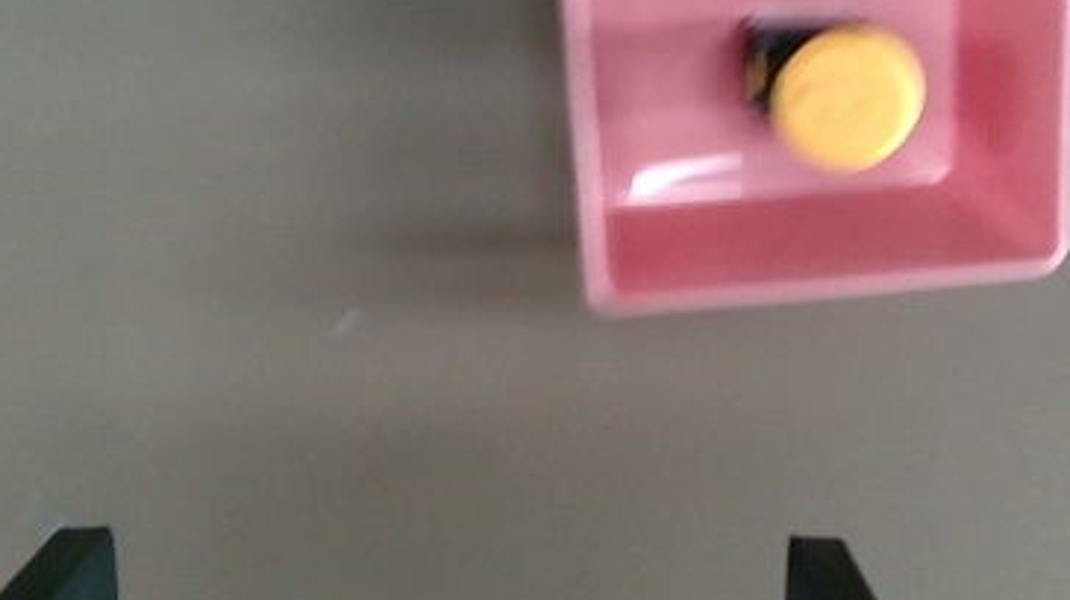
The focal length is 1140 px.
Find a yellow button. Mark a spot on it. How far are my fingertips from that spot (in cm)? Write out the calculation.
Where the fingertips would meet: at (461, 566), depth ≈ 16.4 cm
Yellow button: at (853, 89), depth ≈ 31.1 cm
Forward = object depth - fingertip depth = 31.1 - 16.4 = 14.7 cm
Right of the fingertips ≈ 9.8 cm
Down from the fingertips ≈ -7.7 cm
Straight-line distance = √(forward² + right² + down²) = √(14.7² + 9.8² + (-7.7)²) = 19.3 cm
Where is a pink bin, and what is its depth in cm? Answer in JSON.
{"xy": [701, 213], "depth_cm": 39.8}
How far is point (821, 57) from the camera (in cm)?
31.0
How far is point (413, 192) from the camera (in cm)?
39.9
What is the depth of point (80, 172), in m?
0.39
